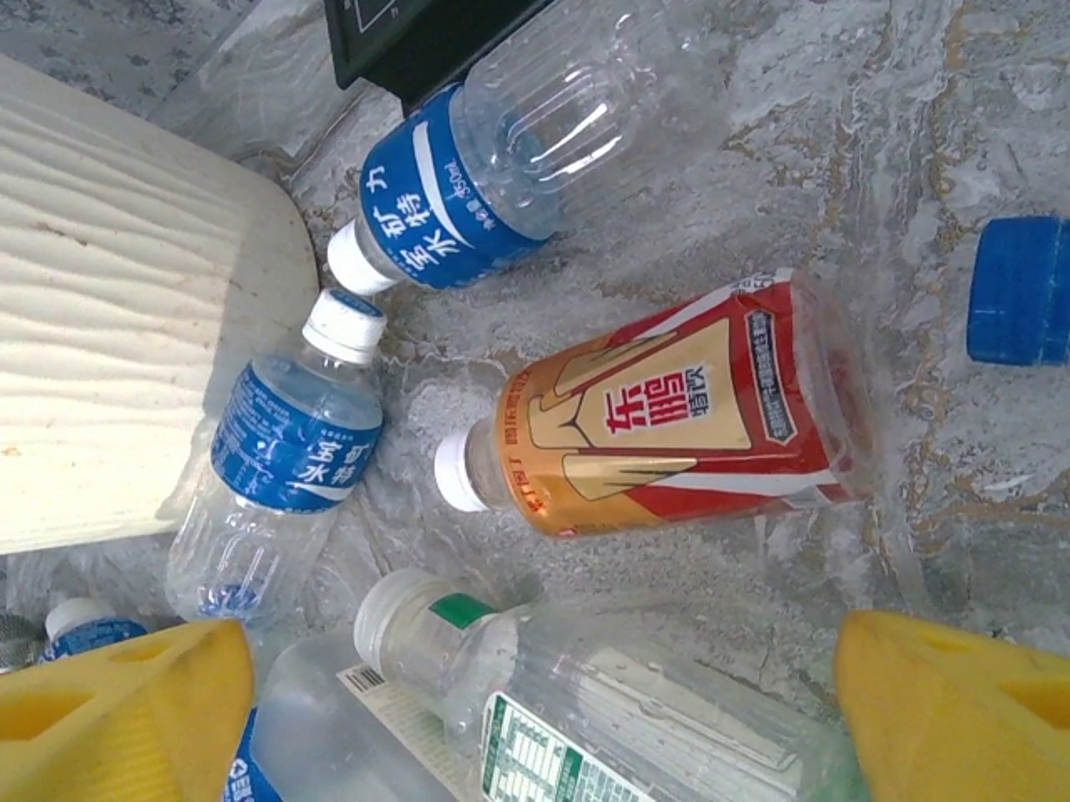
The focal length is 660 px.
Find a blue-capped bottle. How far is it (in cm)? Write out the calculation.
Position in the image: (298, 430)
Edges: (216, 433), (349, 491)
Size in the image = √((349 − 216)² + (491 − 433)²) = 145 px
True size ≈ 6.1 cm
Depth = focal length × true size / size in the image = 660 × 6.1 / 145 = 27.8 cm
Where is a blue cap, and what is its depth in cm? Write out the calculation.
Position in the image: (1020, 293)
Edges: (1018, 218), (1018, 365)
Size in the image = 365 − 218 = 147 px
True size ≈ 3.1 cm
Depth = focal length × true size / size in the image = 660 × 3.1 / 147 = 13.9 cm
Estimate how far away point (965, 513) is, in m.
0.17
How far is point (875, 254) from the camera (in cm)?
18.8
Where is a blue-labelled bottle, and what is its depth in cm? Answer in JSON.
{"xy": [599, 96], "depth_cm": 18.2}
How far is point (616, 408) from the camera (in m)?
0.17
